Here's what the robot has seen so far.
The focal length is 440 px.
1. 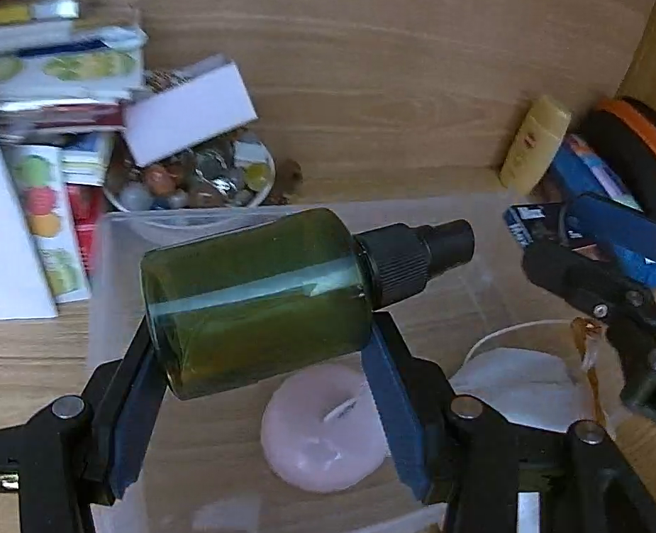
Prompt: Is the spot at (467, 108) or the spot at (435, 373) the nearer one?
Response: the spot at (435, 373)

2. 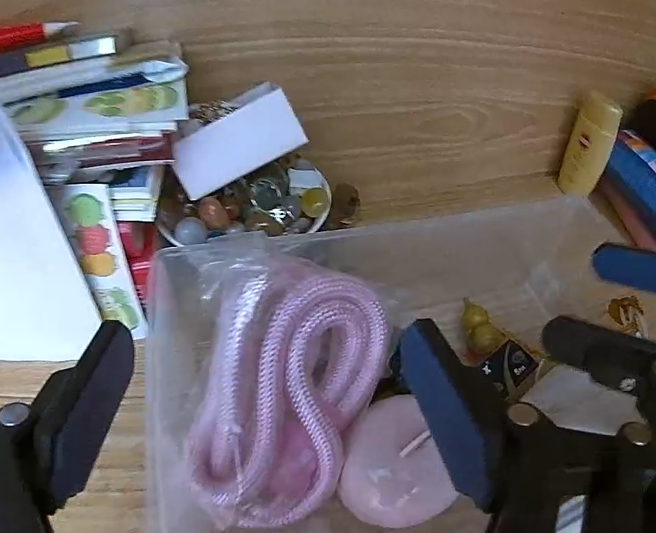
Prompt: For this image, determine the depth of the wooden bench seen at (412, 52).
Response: 0.280 m

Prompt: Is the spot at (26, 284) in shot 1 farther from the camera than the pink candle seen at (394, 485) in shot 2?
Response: yes

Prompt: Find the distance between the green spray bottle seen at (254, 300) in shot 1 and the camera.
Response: 0.099 m

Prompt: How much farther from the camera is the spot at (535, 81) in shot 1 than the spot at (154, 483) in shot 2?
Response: 0.237 m

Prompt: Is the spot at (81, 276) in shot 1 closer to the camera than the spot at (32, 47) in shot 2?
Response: no

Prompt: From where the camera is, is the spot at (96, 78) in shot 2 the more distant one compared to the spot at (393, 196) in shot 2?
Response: no

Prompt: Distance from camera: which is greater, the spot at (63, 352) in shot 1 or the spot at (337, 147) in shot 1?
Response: the spot at (337, 147) in shot 1

